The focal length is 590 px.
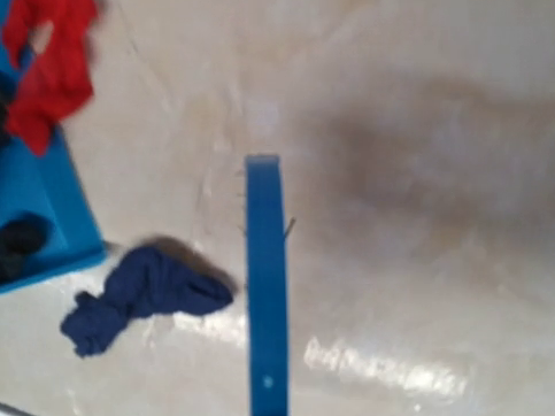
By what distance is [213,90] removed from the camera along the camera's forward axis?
0.709 feet

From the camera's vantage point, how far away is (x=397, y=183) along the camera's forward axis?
0.702ft

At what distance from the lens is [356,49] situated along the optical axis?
0.211 metres

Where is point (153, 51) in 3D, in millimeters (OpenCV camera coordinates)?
(-47, -60, 217)

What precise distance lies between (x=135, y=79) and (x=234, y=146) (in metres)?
0.047

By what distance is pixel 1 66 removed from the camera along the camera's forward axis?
218 mm

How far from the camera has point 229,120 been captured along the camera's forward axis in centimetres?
21.7

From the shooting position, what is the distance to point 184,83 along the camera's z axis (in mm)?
217

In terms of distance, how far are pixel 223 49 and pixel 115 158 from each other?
0.059m

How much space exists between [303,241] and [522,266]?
3.29 inches

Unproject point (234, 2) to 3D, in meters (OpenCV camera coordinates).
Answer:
(-0.016, -0.077, 0.213)

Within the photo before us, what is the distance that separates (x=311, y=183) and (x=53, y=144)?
103 mm

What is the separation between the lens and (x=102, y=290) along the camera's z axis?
0.226 meters

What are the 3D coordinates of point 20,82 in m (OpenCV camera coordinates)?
(-0.102, -0.050, 0.217)

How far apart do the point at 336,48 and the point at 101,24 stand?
9.1cm

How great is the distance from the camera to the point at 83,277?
22.7 centimetres

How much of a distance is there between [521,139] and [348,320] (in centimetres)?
9.4

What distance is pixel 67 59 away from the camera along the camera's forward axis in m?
0.214
